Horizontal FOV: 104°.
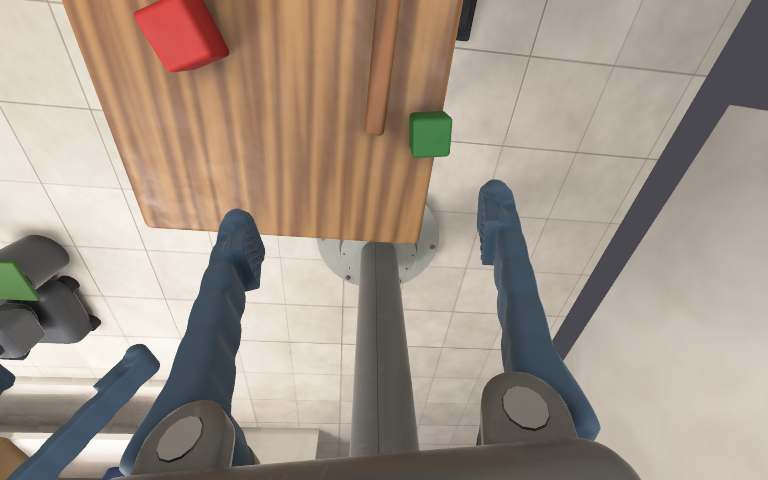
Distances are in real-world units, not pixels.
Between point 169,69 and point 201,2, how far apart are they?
0.079 metres

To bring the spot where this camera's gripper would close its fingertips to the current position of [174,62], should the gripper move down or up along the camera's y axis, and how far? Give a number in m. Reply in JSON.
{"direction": "up", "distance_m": 0.170}

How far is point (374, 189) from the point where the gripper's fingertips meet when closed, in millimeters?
284

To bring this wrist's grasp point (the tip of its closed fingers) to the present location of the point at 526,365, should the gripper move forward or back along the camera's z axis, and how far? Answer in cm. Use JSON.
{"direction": "back", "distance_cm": 10.0}

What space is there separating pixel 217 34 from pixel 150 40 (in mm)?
65

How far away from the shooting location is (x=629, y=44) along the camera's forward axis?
1.008m

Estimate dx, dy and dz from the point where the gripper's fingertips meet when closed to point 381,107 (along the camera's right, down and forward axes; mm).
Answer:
(7, -152, 200)

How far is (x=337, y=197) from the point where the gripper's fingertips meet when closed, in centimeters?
29.3

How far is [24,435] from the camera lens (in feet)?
5.188

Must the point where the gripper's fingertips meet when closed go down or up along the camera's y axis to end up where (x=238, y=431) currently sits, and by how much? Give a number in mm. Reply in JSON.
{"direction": "down", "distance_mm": 63}

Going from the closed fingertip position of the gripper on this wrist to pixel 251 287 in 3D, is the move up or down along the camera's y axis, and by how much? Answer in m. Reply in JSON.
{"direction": "down", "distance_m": 0.036}

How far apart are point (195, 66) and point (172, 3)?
59 millimetres

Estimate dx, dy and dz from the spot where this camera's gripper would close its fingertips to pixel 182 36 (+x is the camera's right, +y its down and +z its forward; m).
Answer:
(-0.190, -0.189, 0.124)

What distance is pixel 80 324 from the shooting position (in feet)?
4.942

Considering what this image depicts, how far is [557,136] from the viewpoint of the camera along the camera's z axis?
116.4cm

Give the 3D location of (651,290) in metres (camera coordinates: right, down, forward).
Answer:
(1.215, 0.229, 1.375)

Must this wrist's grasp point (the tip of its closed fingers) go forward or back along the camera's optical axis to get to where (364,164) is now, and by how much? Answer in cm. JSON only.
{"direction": "forward", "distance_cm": 25.6}

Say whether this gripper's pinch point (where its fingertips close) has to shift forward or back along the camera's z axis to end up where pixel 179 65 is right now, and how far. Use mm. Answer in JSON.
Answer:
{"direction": "forward", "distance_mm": 138}

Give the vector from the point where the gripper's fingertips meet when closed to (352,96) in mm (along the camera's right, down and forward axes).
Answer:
(-30, -170, 208)

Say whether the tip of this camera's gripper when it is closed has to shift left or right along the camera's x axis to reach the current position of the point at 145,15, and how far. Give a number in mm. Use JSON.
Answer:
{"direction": "left", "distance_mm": 219}
